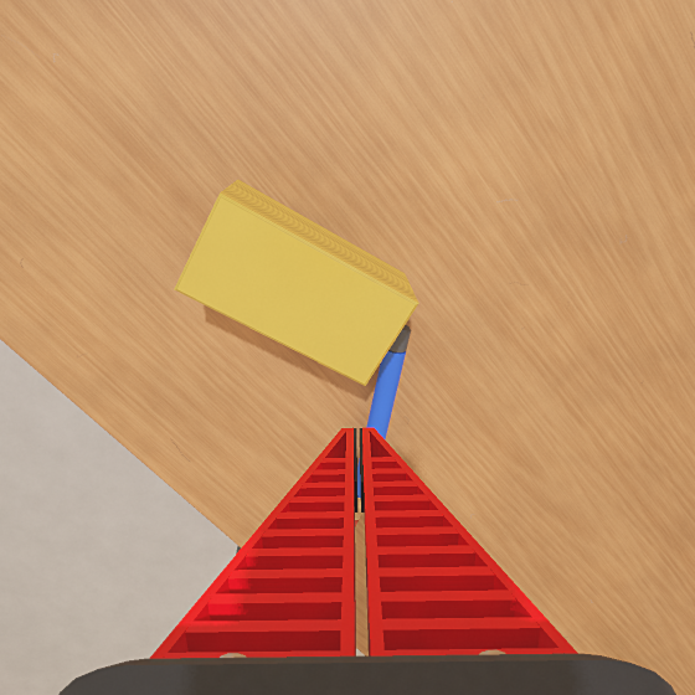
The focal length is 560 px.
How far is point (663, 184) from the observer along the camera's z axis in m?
0.289

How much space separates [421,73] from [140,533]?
120.6cm

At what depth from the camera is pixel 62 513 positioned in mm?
1206

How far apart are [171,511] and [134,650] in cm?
43.5

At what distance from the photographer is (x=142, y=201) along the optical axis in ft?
0.935

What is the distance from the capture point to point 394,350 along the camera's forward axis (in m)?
0.307

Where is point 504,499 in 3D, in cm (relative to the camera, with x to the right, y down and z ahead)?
(10.1, 9.8, 36.3)

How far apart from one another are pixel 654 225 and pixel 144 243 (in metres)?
0.267

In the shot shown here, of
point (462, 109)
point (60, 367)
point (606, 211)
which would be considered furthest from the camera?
point (60, 367)

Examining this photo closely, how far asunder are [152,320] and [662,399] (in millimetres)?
300

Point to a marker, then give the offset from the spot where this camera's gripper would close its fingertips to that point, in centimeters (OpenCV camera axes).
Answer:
(385, 394), offset (1.8, -0.1, 15.3)

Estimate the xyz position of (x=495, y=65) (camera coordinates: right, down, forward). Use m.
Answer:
(0.070, -0.133, 0.266)

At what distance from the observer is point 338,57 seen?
0.861 ft

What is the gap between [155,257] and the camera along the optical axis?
0.296 metres

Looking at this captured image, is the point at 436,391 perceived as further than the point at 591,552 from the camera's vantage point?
No

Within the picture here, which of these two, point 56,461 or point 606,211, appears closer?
point 606,211

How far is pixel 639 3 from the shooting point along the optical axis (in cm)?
25.8

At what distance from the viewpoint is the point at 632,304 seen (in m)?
0.314

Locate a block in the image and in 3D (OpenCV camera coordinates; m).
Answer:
(297, 283), at (-0.022, -0.028, 0.248)
